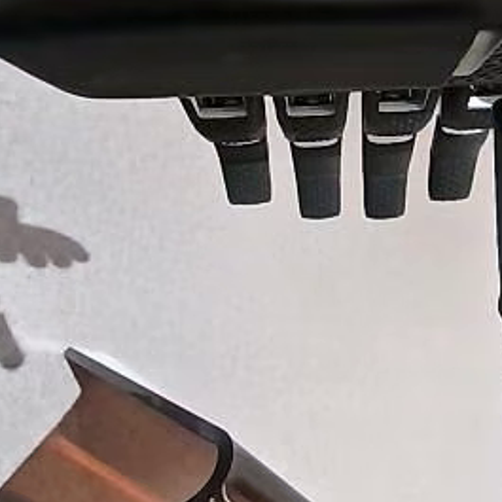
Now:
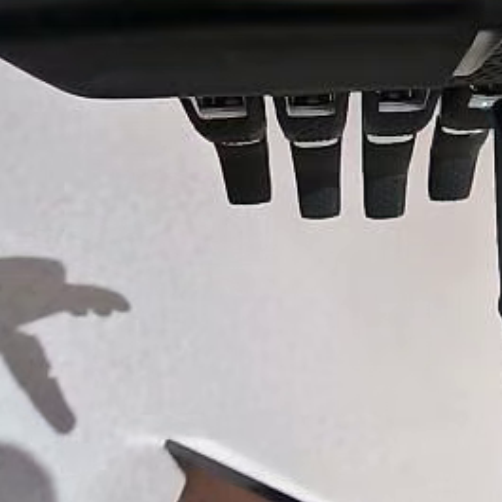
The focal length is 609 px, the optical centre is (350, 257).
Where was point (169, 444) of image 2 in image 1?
[69, 351]
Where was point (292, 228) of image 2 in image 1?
hidden
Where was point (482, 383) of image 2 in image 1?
[394, 351]
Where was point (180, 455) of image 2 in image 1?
[79, 364]
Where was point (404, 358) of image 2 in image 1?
[322, 313]
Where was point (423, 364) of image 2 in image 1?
[340, 322]
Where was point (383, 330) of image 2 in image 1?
[306, 282]
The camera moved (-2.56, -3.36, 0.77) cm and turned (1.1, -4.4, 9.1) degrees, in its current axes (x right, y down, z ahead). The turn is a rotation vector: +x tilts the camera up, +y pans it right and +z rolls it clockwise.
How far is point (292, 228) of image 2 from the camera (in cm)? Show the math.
Match in image 1: hidden, so can't triangulate
Estimated depth ≈ 59.3 cm
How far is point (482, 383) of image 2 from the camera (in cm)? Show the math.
Match in image 1: (394, 351)
Lens distortion: small
With the camera's turn undone = (394, 351) rotated by (-1.1, 4.4, -9.1) degrees = (457, 352)
Parallax in y = 352 − 383 = -31 px
Pixels from centre = 352 − 257 = 95 px
Depth = (focal length × move down − pixels from centre × move ahead) ÷ parallax = (609 × (-3.36) − 95 × 0.77) ÷ (-31) = (-2046.24 − 73.15) ÷ (-31) = -2119.39 ÷ (-31) = 68.4 cm
